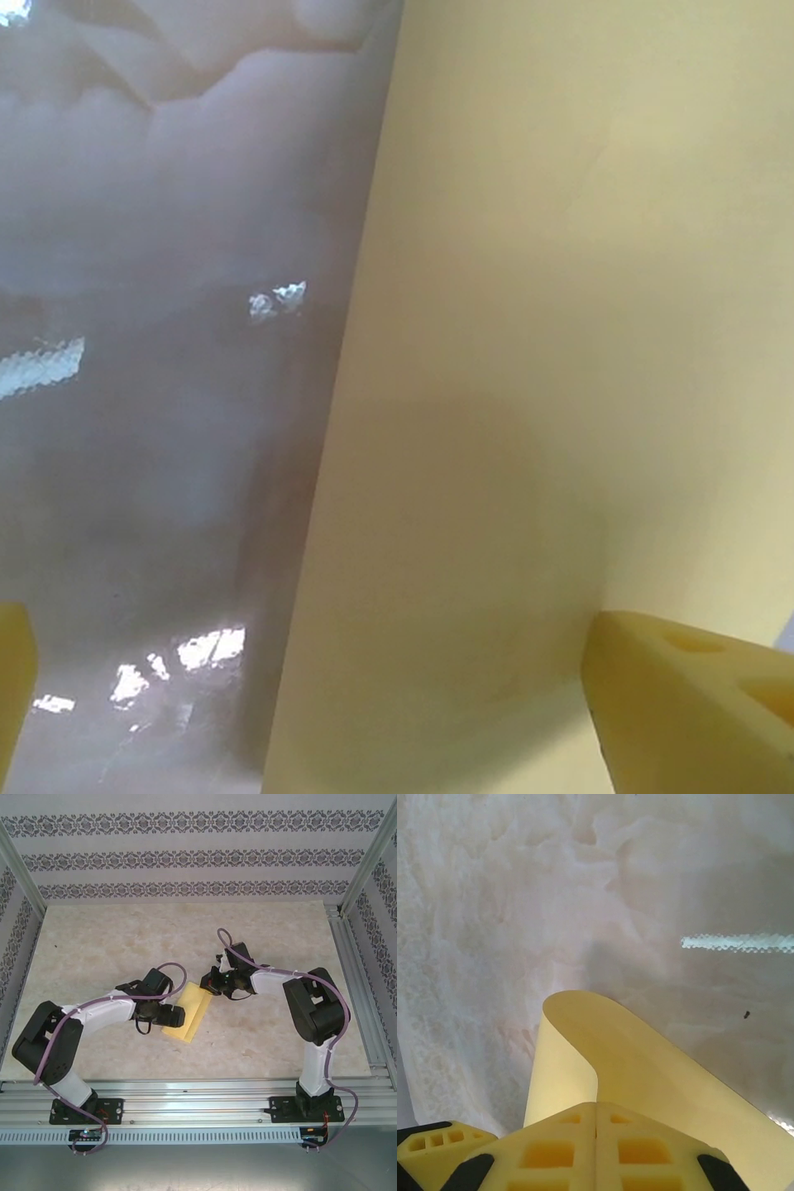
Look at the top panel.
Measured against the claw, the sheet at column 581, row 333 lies right.
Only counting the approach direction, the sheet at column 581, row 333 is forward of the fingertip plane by 3.1 centimeters.
